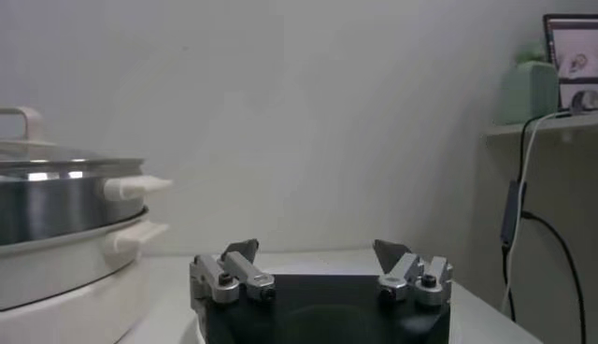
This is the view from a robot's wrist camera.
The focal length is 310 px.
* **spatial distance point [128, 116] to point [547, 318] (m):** 1.21
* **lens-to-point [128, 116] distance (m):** 0.67
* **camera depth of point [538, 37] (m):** 0.79
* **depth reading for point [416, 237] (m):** 0.78
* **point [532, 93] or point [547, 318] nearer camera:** point [532, 93]
